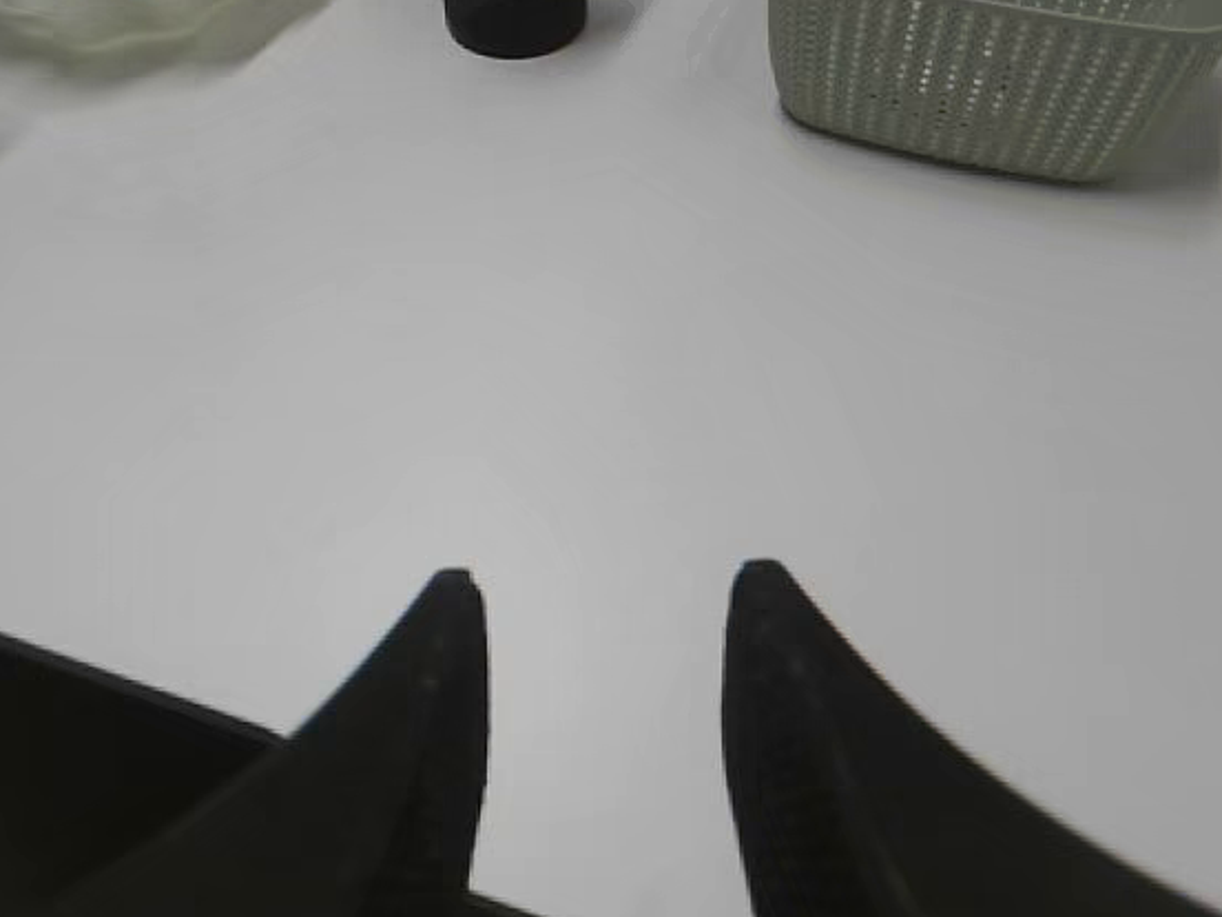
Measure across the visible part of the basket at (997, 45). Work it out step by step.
True size ≈ 18.7 cm
Opposite edges: (771, 59), (1220, 59)
Size in the image = 1220 - 771 = 449 px
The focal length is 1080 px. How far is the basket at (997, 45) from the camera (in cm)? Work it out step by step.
Depth = focal length * true size / size in the image = 1080 * 18.7 / 449 = 45.0 cm
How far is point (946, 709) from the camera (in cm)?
35.1
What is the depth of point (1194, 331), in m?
0.452
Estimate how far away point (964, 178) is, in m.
0.513
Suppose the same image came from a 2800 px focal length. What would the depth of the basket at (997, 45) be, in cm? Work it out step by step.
Depth = focal length * true size / size in the image = 2800 * 18.7 / 449 = 116.6 cm
